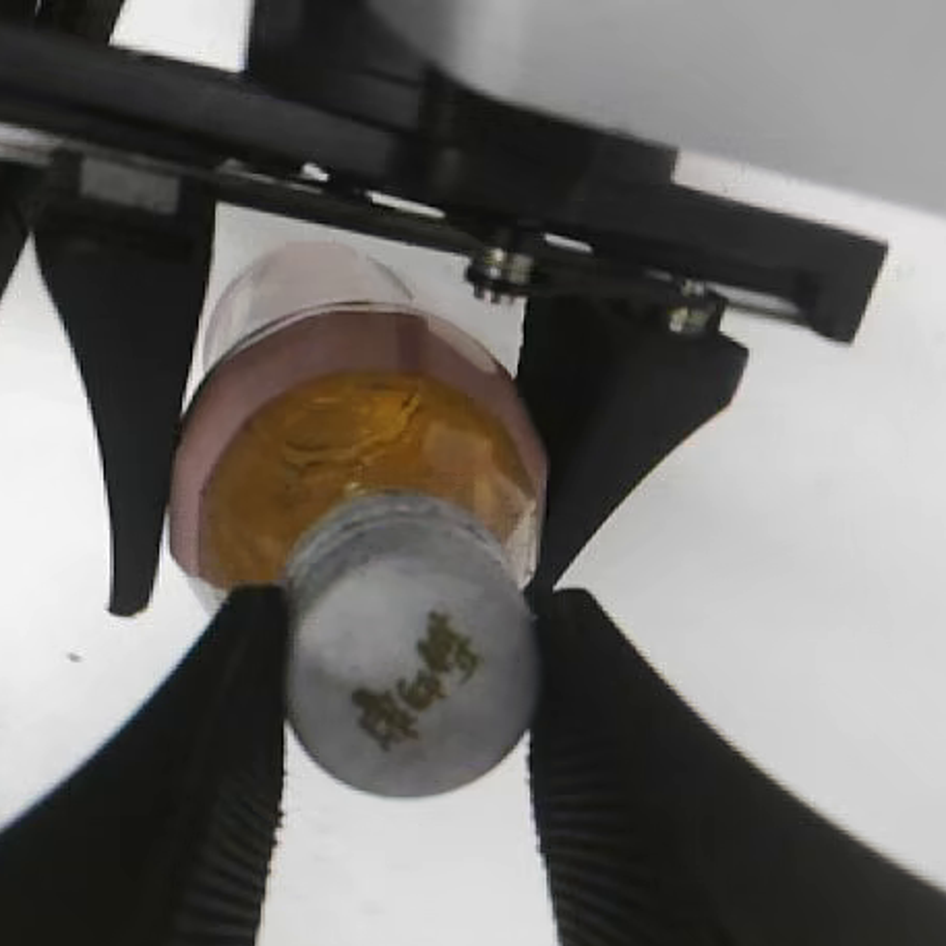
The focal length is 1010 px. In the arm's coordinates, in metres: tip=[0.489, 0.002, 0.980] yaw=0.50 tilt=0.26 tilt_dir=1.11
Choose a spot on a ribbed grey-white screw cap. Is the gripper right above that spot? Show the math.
Ribbed grey-white screw cap: pixel (412, 663)
Where the gripper would land: (413, 671)
Offset right in the picture ≈ -0.002 m
Offset up in the picture ≈ 0.007 m
Picture right, in the arm's axes = (cos(yaw), sin(yaw)) = (cos(0.50), sin(0.50)) = (0.878, 0.479)
Picture up, in the arm's axes = (-sin(yaw), cos(yaw)) = (-0.479, 0.878)
Move = offset right * picture right + offset up * picture up = -0.002 * (0.878, 0.479) + 0.007 * (-0.479, 0.878) = (-0.005, 0.005) m
Goal = tip + move = (0.489, 0.002) + (-0.005, 0.005) = (0.484, 0.007) m
Length of the move = sqrt((-0.005)^2 + 0.005^2) = 0.007 m
Lined up (within 0.02 m)? 0.007 < 0.02, so yes
